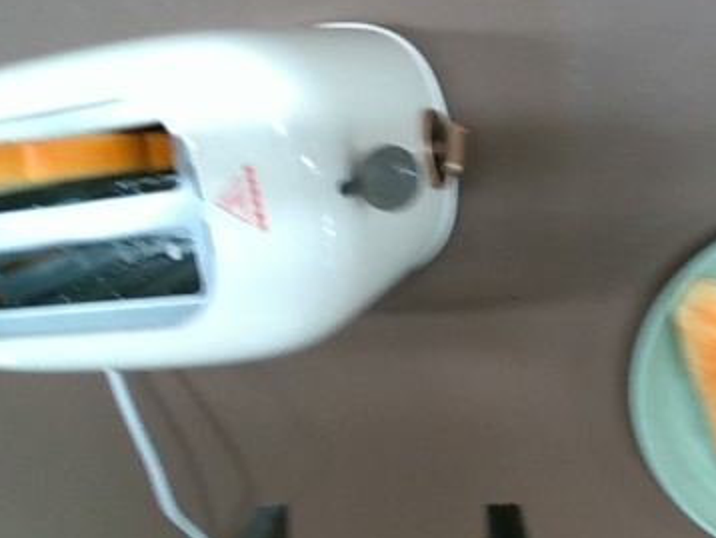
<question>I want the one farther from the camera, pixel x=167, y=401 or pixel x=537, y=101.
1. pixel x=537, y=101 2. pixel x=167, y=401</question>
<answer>2</answer>
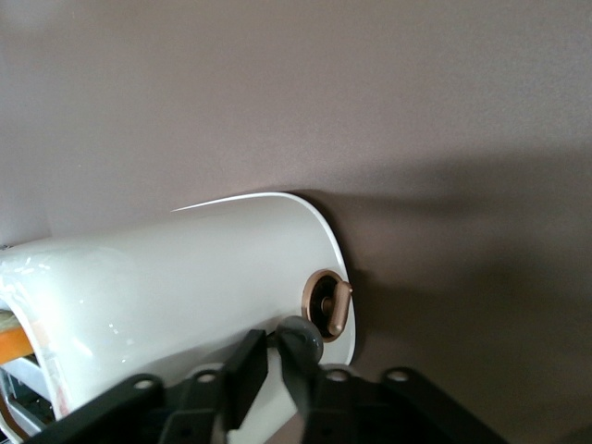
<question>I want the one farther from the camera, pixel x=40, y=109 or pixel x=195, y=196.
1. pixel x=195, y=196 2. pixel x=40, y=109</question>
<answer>2</answer>
